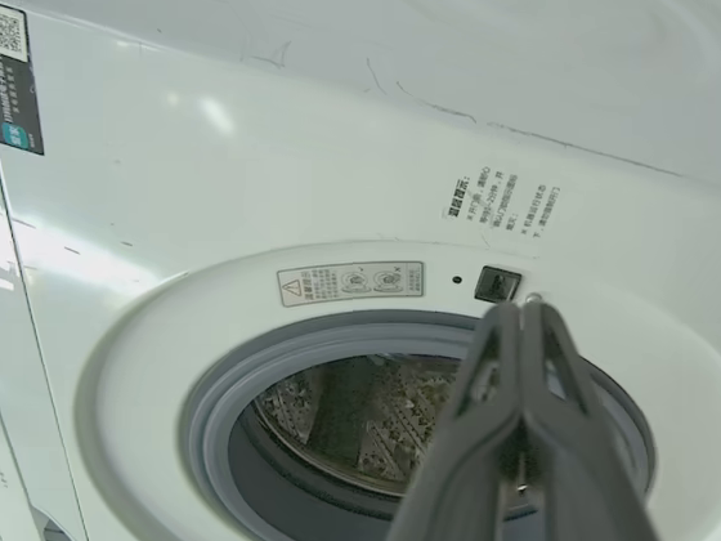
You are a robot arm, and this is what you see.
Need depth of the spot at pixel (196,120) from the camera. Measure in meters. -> It's 0.300 m away.
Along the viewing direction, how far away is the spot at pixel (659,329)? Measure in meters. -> Its depth is about 0.341 m.
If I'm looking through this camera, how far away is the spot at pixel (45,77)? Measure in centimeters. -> Around 30.4 cm.
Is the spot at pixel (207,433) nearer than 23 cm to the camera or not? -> no
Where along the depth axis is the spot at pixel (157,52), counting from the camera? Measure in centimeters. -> Its depth is about 28.5 cm.
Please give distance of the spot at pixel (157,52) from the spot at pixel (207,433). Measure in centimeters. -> The distance is about 27.8 cm.
